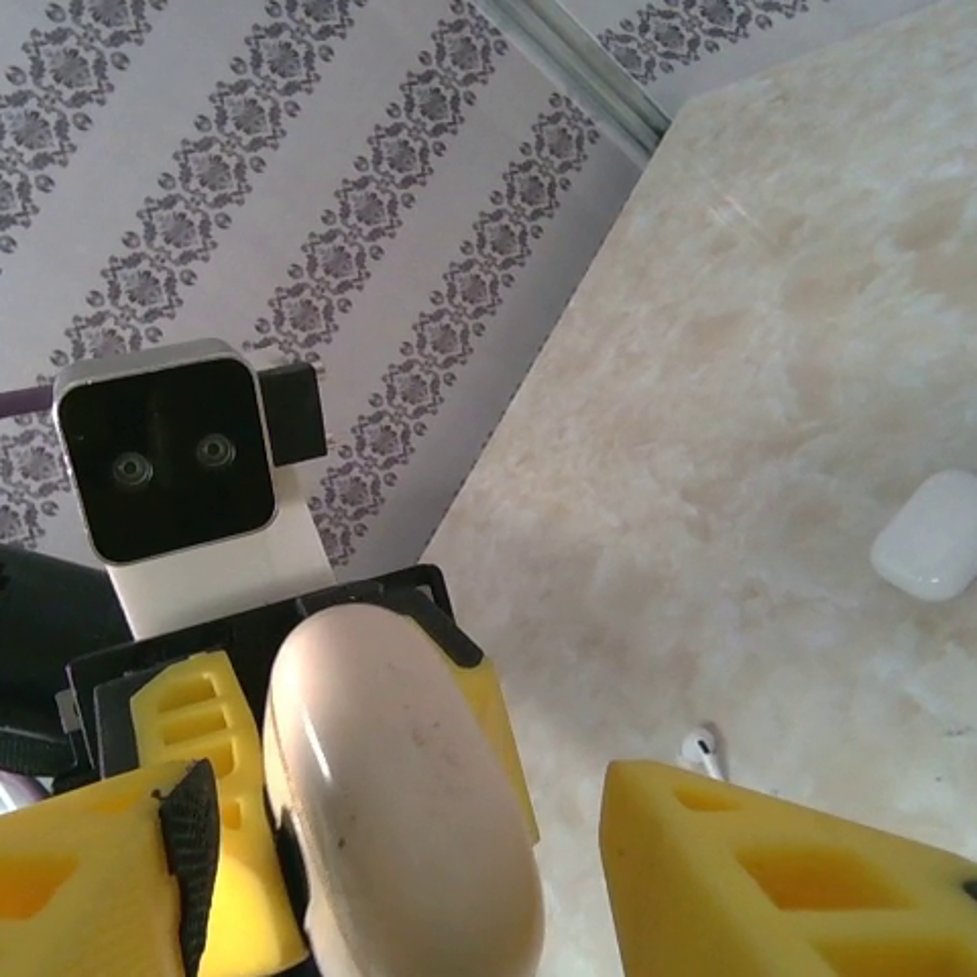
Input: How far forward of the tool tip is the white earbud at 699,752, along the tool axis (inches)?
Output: 9.4 in
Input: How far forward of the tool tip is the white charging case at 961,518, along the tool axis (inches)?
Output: 9.4 in
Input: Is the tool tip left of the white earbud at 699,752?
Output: Yes
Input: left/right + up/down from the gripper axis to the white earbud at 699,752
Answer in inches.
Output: Right 5.9 in, then down 8.7 in
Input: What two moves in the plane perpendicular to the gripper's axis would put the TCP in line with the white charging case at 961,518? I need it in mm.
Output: Right 245 mm, then down 87 mm
